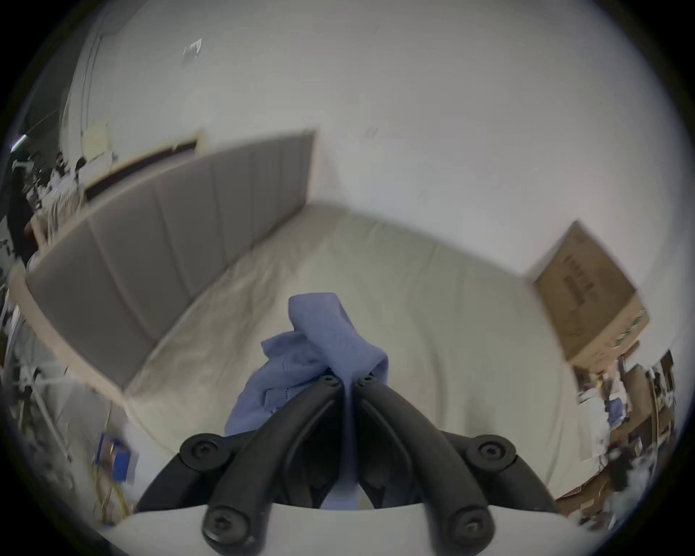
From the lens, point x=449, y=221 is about 97 cm away.
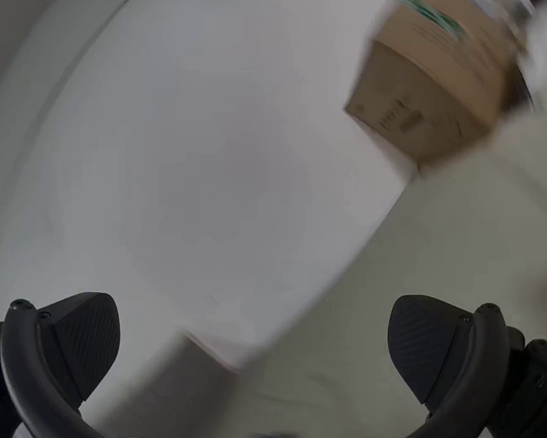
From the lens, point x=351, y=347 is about 59 cm away.
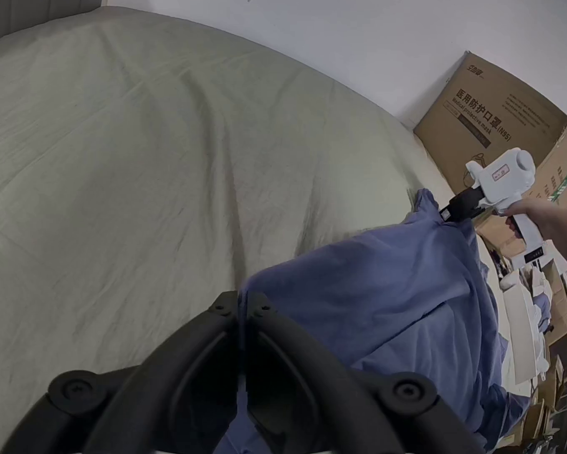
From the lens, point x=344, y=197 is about 31 cm away.
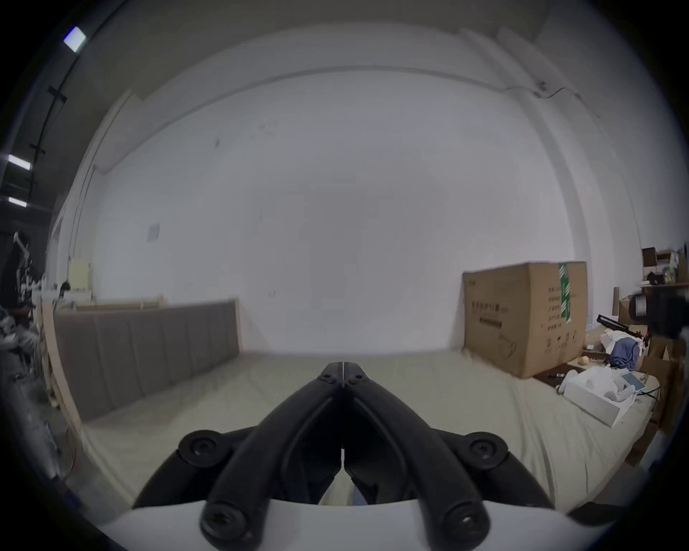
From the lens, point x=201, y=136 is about 145 cm away.
